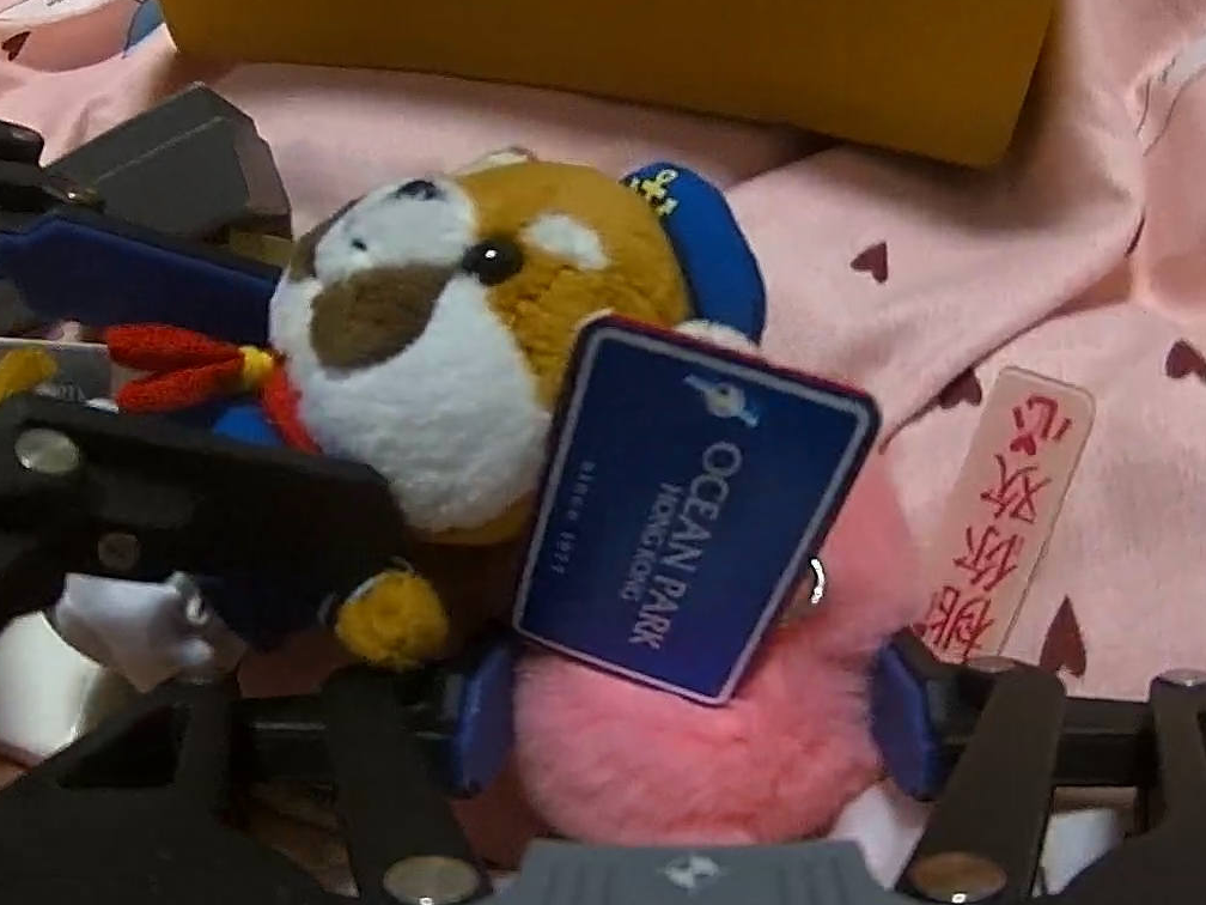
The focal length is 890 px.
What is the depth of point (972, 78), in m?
0.220
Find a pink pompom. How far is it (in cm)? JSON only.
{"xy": [690, 753], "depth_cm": 10.2}
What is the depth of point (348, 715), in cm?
7.9
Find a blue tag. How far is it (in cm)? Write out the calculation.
Location: (690, 511)
Edge pixels: (547, 465), (810, 561)
Size in pixels = √((810 - 547)² + (561 - 465)²) = 280 px
Physical size ≈ 3.1 cm
Depth = focal length × physical size / size in pixels = 890 × 3.1 / 280 = 9.9 cm
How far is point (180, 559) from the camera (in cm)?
7.5
